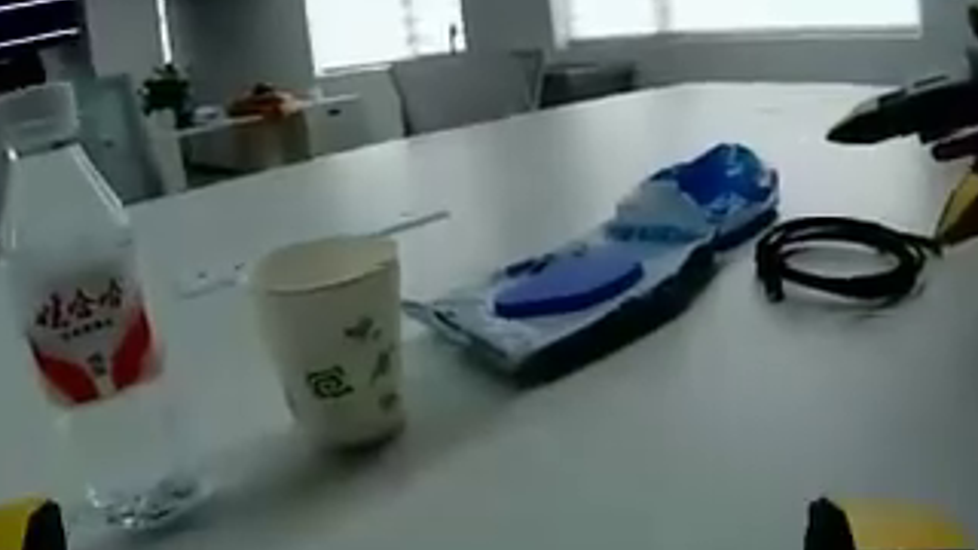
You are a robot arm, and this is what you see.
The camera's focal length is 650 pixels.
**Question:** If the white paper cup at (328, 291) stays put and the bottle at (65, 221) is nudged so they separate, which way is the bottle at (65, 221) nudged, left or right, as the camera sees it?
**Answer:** left

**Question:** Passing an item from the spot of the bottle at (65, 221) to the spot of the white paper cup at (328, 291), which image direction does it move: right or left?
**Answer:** right

